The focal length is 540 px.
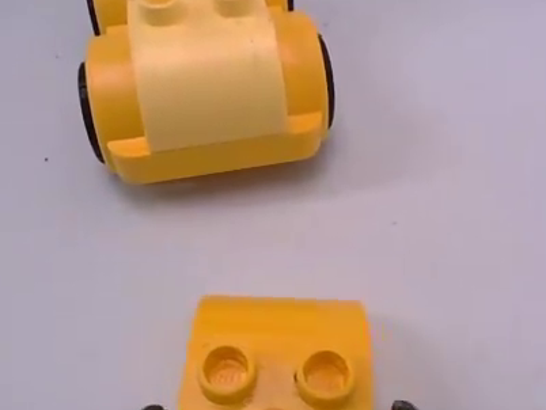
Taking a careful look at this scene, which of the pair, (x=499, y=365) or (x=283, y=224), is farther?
(x=283, y=224)

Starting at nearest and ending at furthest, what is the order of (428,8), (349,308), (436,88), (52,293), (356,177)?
1. (349,308)
2. (52,293)
3. (356,177)
4. (436,88)
5. (428,8)

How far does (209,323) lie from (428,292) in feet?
0.179

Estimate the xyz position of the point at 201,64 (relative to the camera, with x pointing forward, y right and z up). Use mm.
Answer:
(118, -16, 30)

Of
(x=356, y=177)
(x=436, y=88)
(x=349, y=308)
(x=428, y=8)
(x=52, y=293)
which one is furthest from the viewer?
(x=428, y=8)

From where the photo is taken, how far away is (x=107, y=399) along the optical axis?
4.17 inches

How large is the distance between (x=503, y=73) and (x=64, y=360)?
0.498ft

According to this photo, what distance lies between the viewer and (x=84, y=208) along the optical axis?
5.46 inches

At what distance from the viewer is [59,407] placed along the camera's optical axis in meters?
0.105

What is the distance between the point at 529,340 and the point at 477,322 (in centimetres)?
1.1

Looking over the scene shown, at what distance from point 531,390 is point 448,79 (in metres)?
0.101

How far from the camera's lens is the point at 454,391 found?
106 mm

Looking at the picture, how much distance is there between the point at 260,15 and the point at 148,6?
2.5cm

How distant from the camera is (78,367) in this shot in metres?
0.110

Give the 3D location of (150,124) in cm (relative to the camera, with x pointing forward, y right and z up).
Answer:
(12.0, -2.7, 1.8)

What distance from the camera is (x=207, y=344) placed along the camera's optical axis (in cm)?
8.8

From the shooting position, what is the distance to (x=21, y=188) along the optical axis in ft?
0.472

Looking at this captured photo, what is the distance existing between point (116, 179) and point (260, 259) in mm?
47

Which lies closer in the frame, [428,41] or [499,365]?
[499,365]

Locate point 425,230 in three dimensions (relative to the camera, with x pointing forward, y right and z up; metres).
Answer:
(0.132, 0.038, -0.006)

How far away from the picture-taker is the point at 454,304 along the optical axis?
11.8cm

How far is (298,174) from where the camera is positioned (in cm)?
14.5

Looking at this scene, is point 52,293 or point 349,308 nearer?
point 349,308
